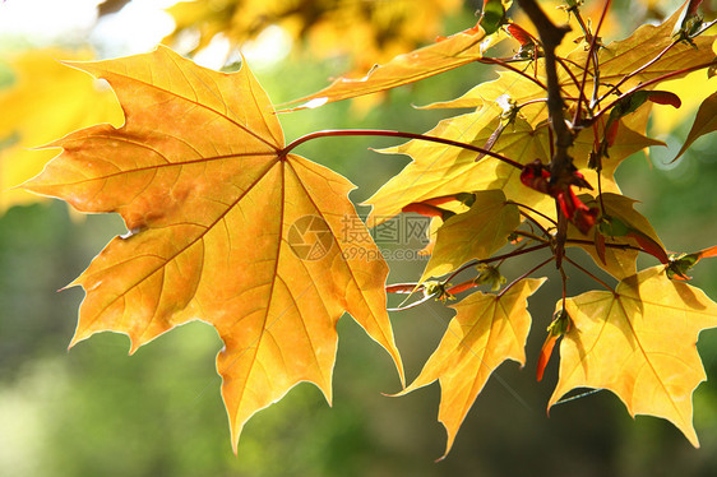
Question: How far is the leaf petiole at 393,134 from me, looking through this camera (centimetres)?
Answer: 20.5

